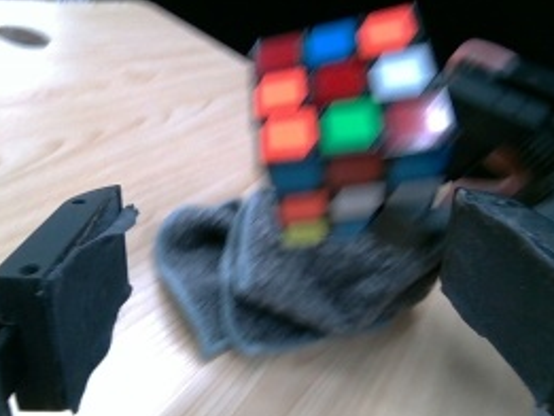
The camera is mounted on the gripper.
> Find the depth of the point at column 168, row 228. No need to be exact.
11 inches
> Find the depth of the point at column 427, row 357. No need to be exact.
12 inches
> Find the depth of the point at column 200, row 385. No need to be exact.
9 inches
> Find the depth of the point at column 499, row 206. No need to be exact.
4 inches
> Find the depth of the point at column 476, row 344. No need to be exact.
13 inches
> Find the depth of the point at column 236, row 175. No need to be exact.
15 inches
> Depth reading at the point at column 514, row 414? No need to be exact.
11 inches
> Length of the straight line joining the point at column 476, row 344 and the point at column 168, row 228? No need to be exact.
9 inches
